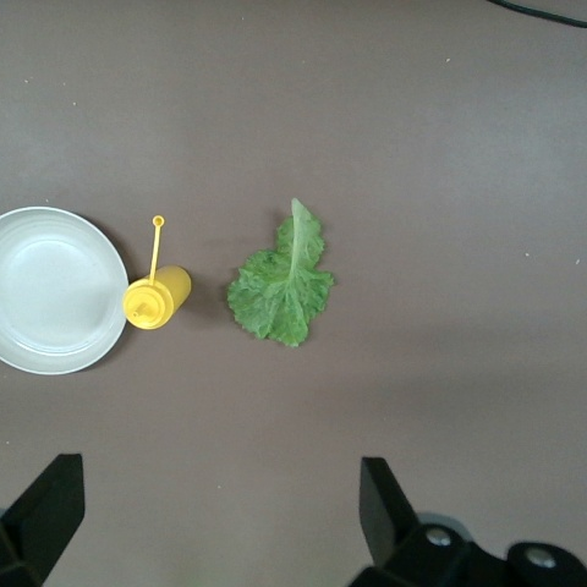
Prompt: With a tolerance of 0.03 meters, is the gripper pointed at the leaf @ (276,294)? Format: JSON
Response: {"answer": false}

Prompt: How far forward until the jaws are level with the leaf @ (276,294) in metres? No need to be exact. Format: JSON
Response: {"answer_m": 0.39}

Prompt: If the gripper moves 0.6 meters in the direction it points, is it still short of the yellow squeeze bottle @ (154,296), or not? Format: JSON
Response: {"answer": false}

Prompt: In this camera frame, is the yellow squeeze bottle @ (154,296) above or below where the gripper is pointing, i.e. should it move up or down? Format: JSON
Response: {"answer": "up"}

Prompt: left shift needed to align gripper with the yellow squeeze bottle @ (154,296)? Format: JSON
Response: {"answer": true}

